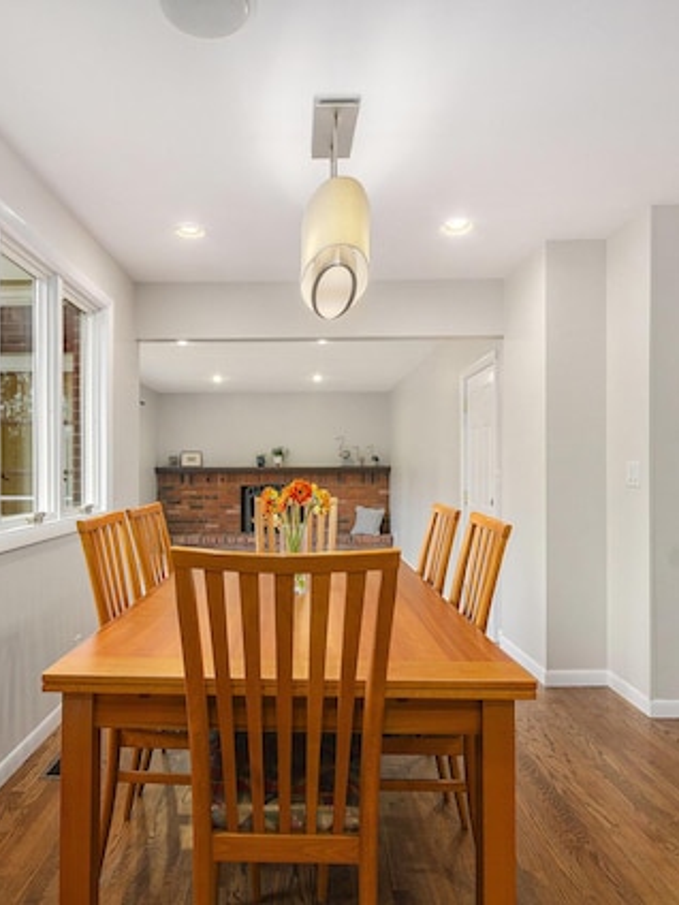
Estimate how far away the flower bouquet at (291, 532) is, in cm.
216.4
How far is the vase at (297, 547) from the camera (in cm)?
217.2
